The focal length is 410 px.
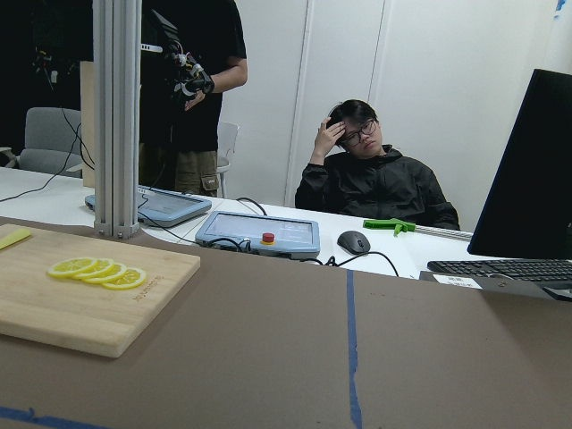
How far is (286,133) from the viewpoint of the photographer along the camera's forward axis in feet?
8.377

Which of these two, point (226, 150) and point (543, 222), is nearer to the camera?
point (543, 222)

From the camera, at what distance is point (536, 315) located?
0.612 metres

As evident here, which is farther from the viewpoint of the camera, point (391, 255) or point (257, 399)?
point (391, 255)

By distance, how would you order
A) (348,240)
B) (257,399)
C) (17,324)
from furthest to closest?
(348,240) → (17,324) → (257,399)

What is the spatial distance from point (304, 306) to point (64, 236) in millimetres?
391

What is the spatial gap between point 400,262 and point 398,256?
42 millimetres

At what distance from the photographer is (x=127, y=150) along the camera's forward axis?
2.138ft

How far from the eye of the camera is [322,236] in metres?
1.150

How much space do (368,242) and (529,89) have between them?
0.548 meters

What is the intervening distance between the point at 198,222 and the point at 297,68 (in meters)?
1.606

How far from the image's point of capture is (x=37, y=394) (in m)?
0.359

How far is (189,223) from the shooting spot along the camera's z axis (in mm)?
1120

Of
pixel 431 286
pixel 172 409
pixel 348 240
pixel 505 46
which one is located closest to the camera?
pixel 172 409

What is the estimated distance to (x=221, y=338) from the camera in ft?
1.542

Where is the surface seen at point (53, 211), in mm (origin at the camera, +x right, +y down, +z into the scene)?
(-623, -5, 1101)

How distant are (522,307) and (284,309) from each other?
0.373 meters

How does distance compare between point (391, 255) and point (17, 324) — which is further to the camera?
point (391, 255)

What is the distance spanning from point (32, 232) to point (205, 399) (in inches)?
17.17

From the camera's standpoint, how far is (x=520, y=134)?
0.645m

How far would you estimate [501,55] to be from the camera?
2327 millimetres

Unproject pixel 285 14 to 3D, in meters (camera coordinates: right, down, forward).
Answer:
(-0.008, -1.141, 2.375)

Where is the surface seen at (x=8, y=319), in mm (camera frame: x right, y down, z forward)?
(-288, 110, 426)
